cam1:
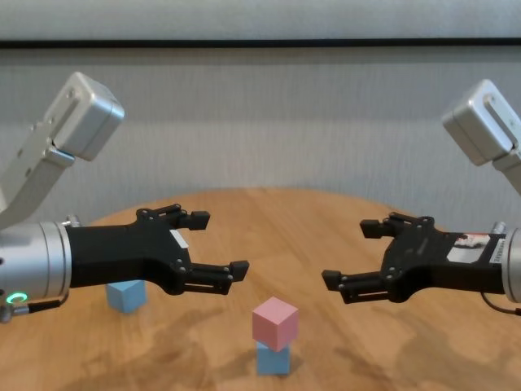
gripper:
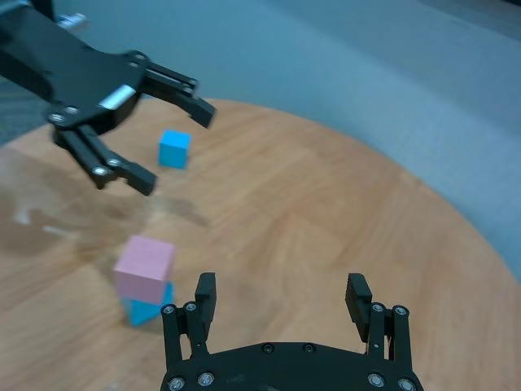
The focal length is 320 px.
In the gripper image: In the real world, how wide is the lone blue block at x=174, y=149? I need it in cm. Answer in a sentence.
The width across the lone blue block at x=174, y=149 works out to 3.3 cm.
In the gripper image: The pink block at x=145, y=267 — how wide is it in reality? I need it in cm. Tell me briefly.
The pink block at x=145, y=267 is approximately 3.2 cm in width.
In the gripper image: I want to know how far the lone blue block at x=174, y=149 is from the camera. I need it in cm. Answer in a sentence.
The lone blue block at x=174, y=149 lies at roughly 35.9 cm from the camera.
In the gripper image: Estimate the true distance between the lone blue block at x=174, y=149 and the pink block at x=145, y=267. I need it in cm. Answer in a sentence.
The distance separating the lone blue block at x=174, y=149 and the pink block at x=145, y=267 is roughly 18.7 cm.
